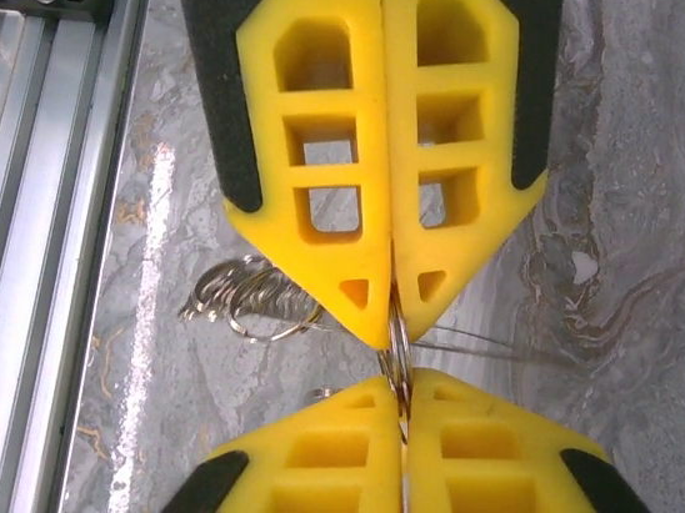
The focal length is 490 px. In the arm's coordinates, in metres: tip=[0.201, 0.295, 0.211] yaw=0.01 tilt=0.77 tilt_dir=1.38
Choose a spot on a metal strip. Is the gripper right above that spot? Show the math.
Metal strip: at (70, 295)
Going straight down, the gripper lands at: (340, 381)
Offset right in the picture ≈ -0.150 m
Offset up in the picture ≈ 0.047 m
Picture right, in the arm's axes = (cos(yaw), sin(yaw)) = (cos(0.01), sin(0.01)) = (1.000, 0.010)
Picture up, in the arm's axes = (-sin(yaw), cos(yaw)) = (-0.010, 1.000)
Move = offset right × picture right + offset up × picture up = -0.150 × (1.000, 0.010) + 0.047 × (-0.010, 1.000) = (-0.150, 0.045) m
Target = tip + move = (0.201, 0.295) + (-0.150, 0.045) = (0.051, 0.340) m
Distance to move = √((-0.150)² + 0.045²) = 0.157 m
Lined up (within 0.02 m)? 0.157 ≥ 0.02, so no
